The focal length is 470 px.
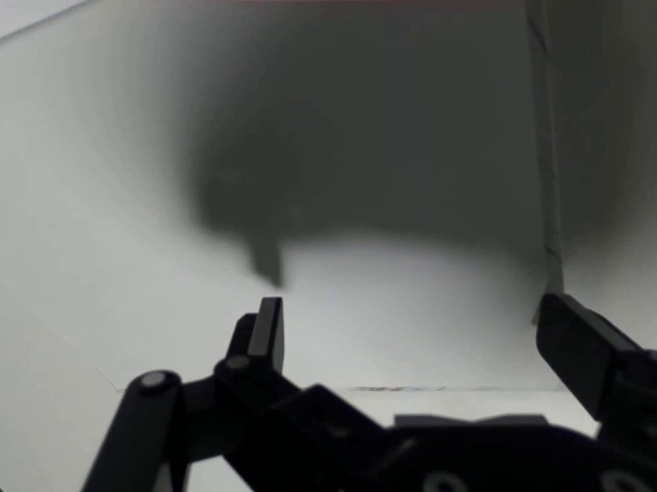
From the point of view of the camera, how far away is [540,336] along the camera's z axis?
15.7 cm

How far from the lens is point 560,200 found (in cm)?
16.0

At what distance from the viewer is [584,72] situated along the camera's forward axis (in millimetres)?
138

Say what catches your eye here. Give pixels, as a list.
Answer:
- narrow pale strip (547,171)

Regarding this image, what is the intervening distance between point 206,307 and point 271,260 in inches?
1.77

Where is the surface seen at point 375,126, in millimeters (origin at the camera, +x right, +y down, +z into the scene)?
(14, -36, 141)

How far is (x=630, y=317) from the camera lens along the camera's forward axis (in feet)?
0.58

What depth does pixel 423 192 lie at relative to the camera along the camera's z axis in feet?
0.49

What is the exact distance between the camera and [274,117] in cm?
14.5

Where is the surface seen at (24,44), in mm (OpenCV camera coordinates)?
(-99, -66, 151)

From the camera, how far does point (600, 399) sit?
12.5 centimetres

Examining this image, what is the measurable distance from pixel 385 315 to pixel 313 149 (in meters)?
0.07

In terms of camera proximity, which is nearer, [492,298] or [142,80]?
[142,80]

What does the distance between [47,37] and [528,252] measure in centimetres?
17.0

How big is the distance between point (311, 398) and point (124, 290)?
147 mm

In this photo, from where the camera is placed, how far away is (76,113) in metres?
0.16

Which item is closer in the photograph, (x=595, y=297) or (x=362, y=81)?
(x=362, y=81)

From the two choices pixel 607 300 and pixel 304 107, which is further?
pixel 607 300
